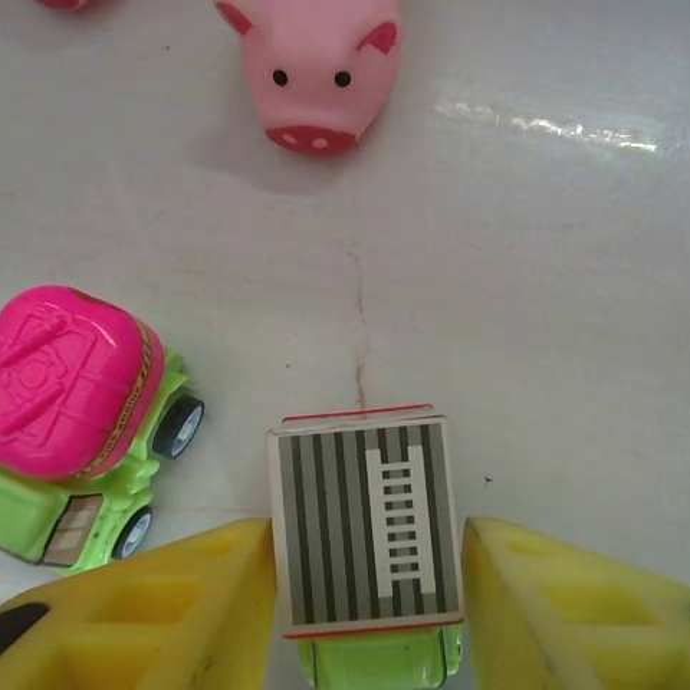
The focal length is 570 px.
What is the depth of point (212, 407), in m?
0.12
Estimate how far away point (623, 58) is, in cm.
12.1
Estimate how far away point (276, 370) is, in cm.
11.7
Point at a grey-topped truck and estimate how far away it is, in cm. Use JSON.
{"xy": [364, 495], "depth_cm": 8.0}
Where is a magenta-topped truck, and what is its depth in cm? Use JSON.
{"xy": [51, 381], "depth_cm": 8.4}
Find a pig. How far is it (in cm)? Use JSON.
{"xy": [314, 65], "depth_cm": 9.8}
